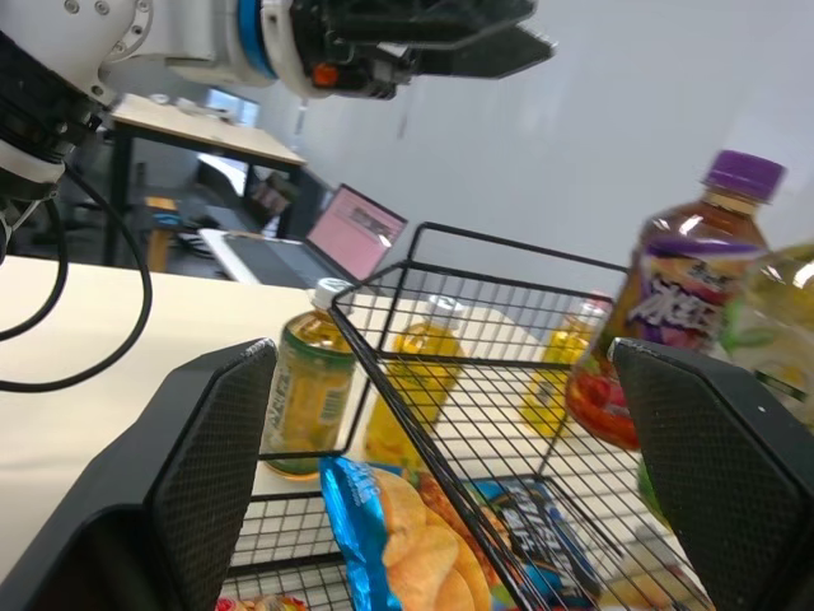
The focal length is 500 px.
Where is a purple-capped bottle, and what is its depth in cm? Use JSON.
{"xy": [693, 253], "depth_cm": 22.3}
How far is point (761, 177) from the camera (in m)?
0.216
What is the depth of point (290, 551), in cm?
32.7
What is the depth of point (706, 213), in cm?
23.0
